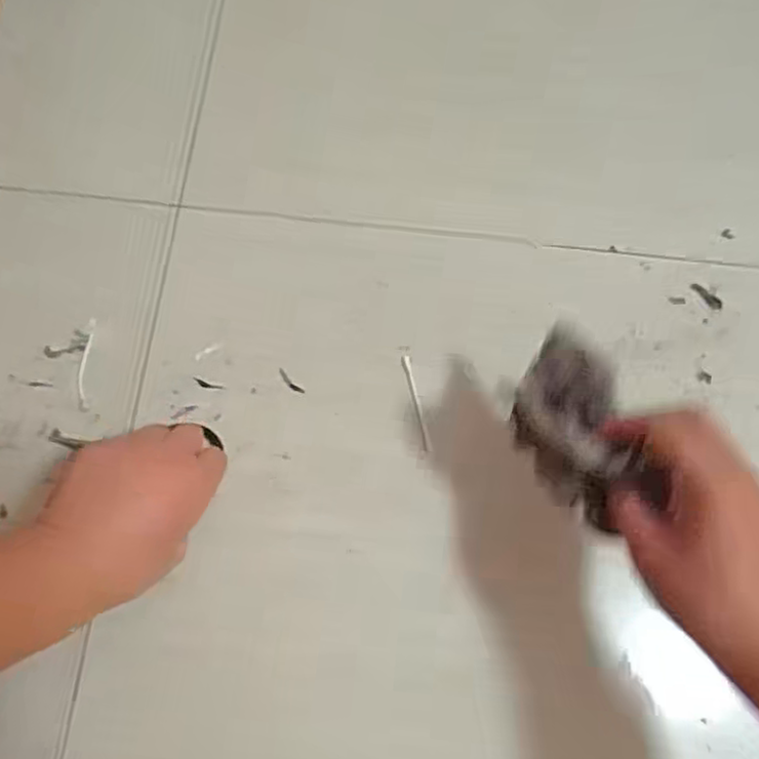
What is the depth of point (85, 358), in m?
0.49
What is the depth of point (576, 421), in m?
0.36
